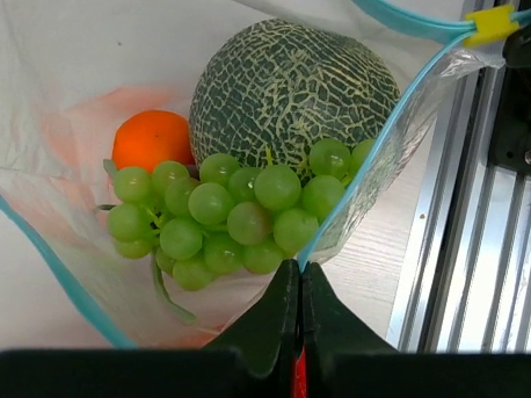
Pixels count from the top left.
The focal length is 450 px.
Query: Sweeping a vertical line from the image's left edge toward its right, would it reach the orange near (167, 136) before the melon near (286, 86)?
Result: Yes
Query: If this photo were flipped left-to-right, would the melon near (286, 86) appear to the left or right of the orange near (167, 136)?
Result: Left
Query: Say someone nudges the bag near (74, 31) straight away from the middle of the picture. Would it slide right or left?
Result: Left
